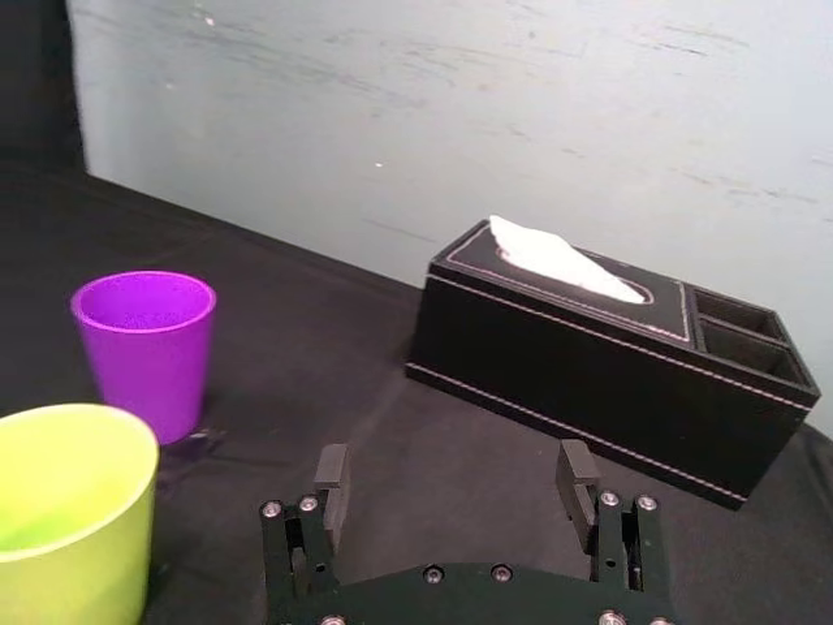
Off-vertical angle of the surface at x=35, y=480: 8°
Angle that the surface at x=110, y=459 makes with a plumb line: 8°
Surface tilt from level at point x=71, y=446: 81°
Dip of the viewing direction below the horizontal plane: 28°
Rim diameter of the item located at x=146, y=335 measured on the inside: 2.5 inches
